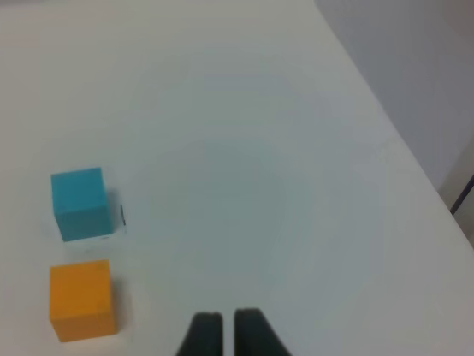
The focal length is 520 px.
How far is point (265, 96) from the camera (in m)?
0.555
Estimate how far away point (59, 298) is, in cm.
35.4
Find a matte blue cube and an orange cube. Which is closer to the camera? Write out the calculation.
Matte blue cube: at (79, 200), depth ≈ 40.3 cm
Orange cube: at (81, 314), depth ≈ 34.9 cm
Depths: 34.9 < 40.3
Closer: orange cube
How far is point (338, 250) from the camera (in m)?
0.430
